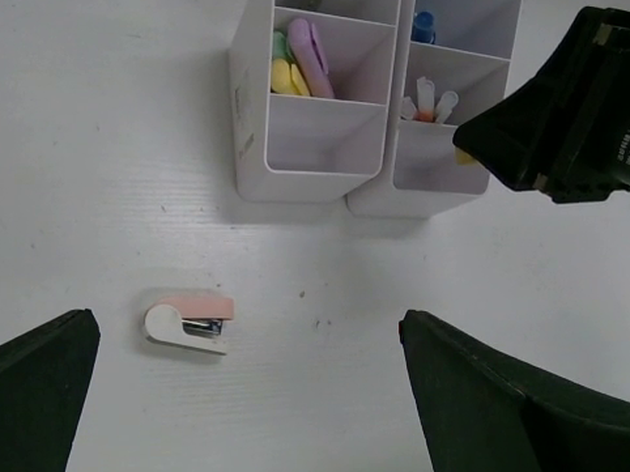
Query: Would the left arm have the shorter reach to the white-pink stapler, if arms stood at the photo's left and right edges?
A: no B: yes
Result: B
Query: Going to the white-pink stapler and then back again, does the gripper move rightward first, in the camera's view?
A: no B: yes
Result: A
